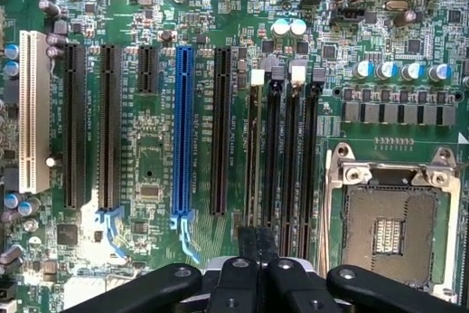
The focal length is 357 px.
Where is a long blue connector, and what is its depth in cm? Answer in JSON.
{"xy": [181, 134], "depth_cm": 19.1}
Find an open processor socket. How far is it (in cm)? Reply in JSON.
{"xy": [390, 224], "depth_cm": 19.6}
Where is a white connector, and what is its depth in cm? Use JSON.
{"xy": [29, 110], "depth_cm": 18.5}
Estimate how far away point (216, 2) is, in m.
0.193
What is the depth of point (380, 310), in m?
0.092
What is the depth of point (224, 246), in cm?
20.0
